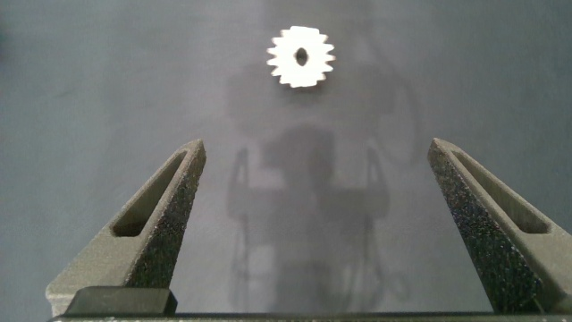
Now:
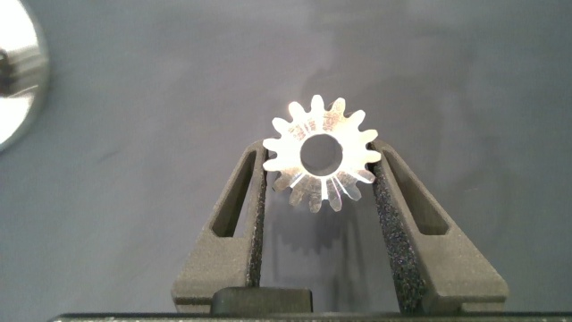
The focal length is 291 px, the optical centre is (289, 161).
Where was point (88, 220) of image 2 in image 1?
[69, 146]
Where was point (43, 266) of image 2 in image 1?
[37, 192]
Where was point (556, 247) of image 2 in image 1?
[439, 97]
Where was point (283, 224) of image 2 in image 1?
[233, 118]
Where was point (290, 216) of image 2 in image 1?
[237, 110]
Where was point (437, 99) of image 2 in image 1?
out of view
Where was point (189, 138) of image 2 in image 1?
[141, 60]
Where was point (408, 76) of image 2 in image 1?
out of view
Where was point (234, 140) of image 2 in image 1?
[180, 55]
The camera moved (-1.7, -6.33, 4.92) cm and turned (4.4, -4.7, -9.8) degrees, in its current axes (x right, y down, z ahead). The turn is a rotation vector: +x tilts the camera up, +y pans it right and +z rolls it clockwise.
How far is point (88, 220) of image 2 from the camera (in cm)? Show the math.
Same point in image 1: (69, 146)
Lens distortion: small
Without the rotation = (69, 146) rotated by (-4.4, 4.7, 9.8) degrees = (109, 135)
Parallax in y = 135 - 220 = -85 px
Pixels from centre = 135 - 161 = -26 px
Depth = (focal length * move down - pixels from centre * move ahead) / parallax = (291 * (-6.33) - (-26) * 4.92) / (-85) = (-1842.03 - (-127.92)) / (-85) = -1714.11 / (-85) = 20.2 cm
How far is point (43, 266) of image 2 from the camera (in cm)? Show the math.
Same point in image 1: (37, 192)
Lens distortion: small
Without the rotation = (37, 192) rotated by (-4.4, 4.7, 9.8) degrees = (72, 173)
Parallax in y = 173 - 266 = -93 px
Pixels from centre = 173 - 161 = 12 px
Depth = (focal length * move down - pixels from centre * move ahead) / parallax = (291 * (-6.33) - 12 * 4.92) / (-93) = (-1842.03 - 59.04) / (-93) = -1901.07 / (-93) = 20.4 cm
